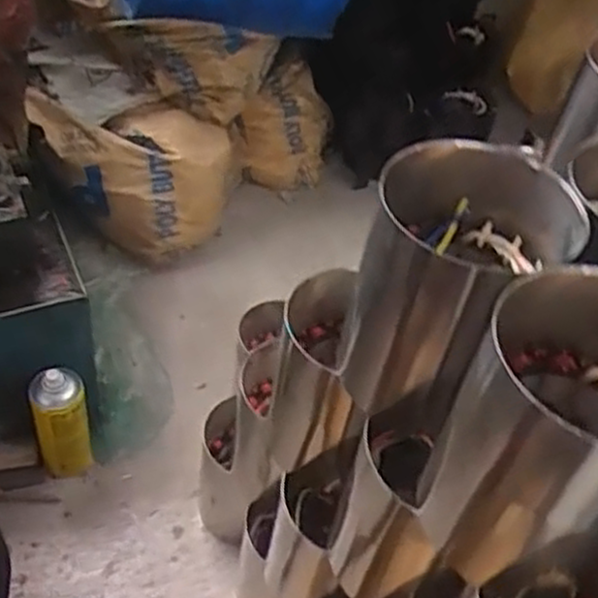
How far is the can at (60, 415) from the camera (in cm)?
98.5
